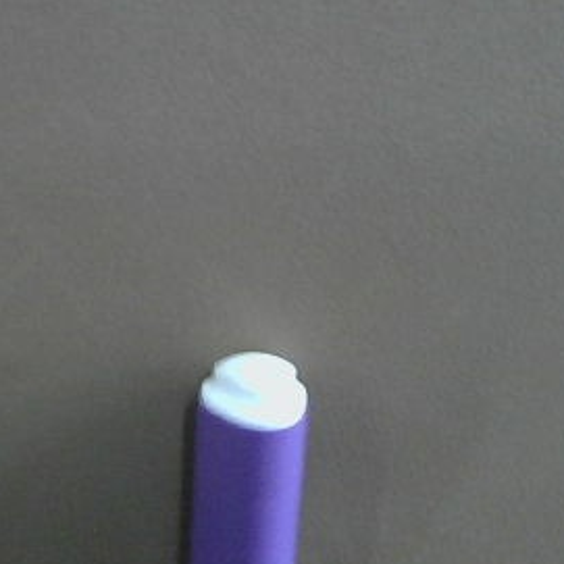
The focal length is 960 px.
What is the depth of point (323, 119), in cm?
14.1
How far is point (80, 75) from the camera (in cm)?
13.8
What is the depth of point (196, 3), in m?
0.137
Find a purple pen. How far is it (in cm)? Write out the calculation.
Position in the image: (246, 517)
Edges: (189, 494), (301, 503)
Span in the image = √((301 − 189)² + (503 − 494)²) = 112 px
Physical span ≈ 1.6 cm
Depth = focal length × physical span / span in the image = 960 × 1.6 / 112 = 13.7 cm
